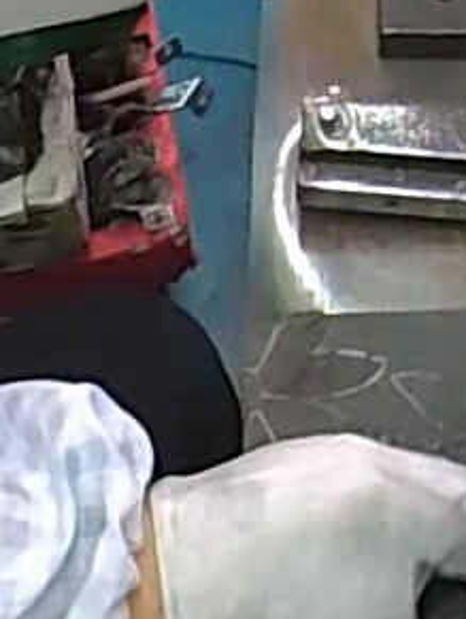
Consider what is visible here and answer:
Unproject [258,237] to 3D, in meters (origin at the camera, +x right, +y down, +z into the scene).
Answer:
(0.010, -0.029, 0.483)

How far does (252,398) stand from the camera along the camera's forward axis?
0.461m

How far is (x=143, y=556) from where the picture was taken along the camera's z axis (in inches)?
14.61

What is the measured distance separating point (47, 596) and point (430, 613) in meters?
0.120

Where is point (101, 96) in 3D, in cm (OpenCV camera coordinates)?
(-8.1, -13.0, 74.5)

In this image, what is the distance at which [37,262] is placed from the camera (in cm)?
68.3

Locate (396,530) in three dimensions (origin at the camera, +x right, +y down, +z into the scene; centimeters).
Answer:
(4.7, 6.2, 36.3)

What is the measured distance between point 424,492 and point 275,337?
0.113 metres

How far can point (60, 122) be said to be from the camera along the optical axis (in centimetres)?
63.9

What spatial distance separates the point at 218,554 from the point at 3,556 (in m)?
0.061

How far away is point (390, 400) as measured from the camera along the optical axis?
458 millimetres

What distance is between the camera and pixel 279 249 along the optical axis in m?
0.476

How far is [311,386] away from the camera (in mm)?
463

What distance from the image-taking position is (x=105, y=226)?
2.388 feet

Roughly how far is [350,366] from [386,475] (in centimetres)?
10.0

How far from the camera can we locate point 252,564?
1.194ft

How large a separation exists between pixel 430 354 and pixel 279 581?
12.9 cm
